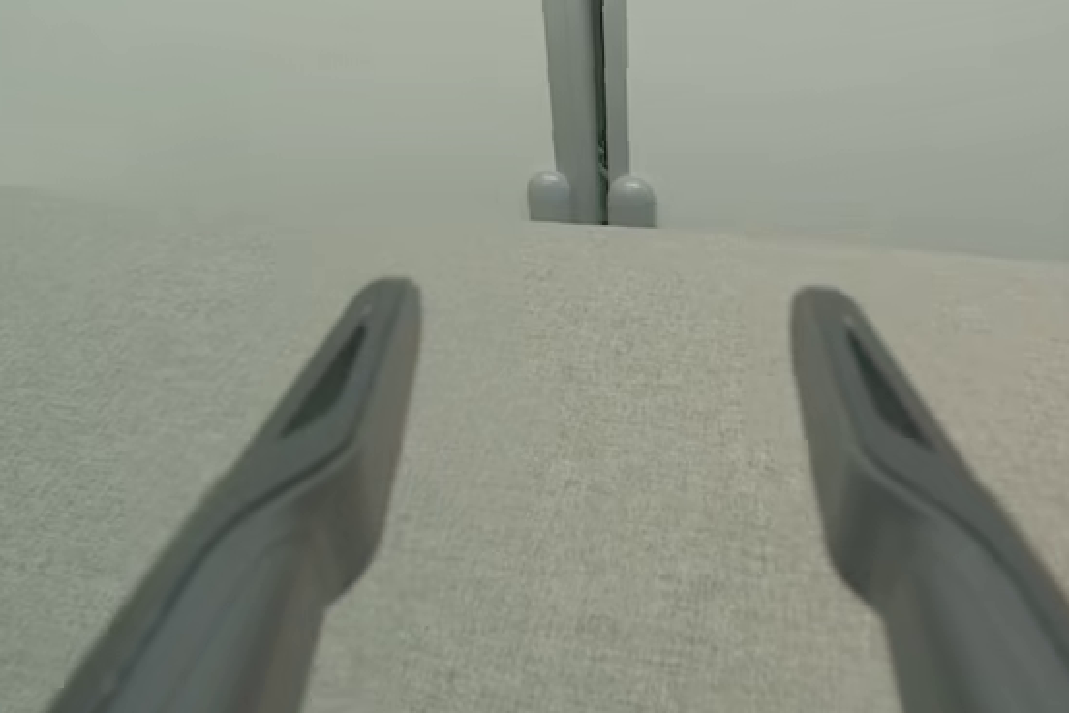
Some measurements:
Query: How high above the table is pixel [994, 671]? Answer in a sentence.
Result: Its height is 6.4 in.
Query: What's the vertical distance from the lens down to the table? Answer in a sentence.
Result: The camera is at 8.8 in.
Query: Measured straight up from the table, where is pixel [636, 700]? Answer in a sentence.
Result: Its height is 0.0 in.
